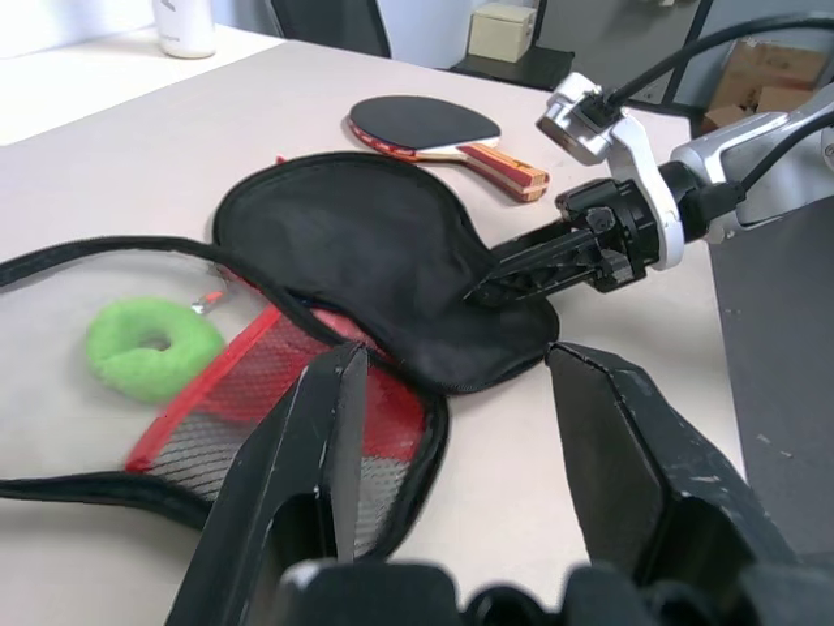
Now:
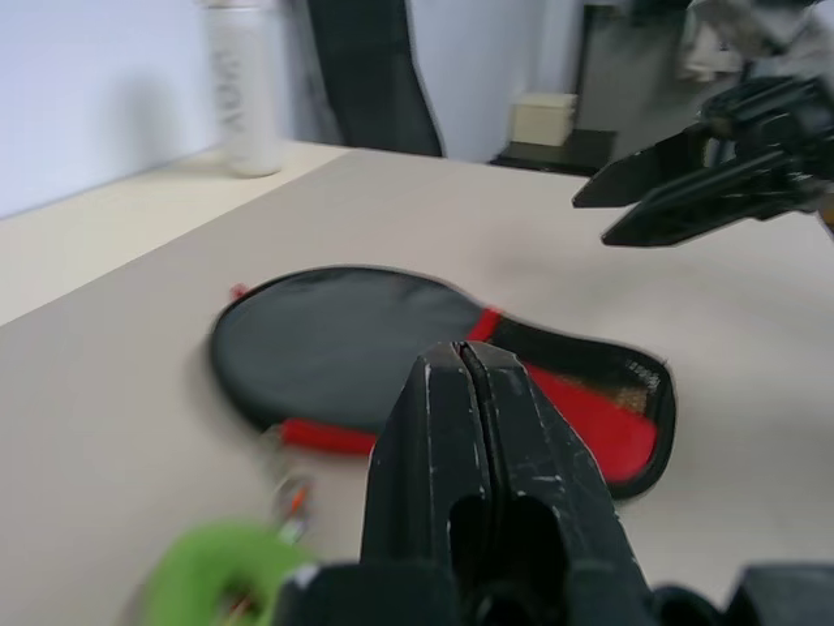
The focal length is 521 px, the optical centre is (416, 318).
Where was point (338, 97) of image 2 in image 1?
out of view
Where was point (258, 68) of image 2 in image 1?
out of view
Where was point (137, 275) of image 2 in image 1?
[69, 137]
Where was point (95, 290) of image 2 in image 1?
[28, 146]
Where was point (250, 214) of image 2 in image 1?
[181, 93]
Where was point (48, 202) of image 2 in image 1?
out of view
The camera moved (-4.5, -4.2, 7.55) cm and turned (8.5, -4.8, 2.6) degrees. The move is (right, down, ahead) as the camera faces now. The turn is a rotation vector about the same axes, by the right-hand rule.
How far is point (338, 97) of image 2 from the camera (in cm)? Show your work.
Match in image 1: out of view, so can't triangulate
Depth by eye ≈ 95.0 cm
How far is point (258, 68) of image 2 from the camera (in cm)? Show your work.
Match in image 1: out of view, so can't triangulate
Depth by eye ≈ 61.5 cm
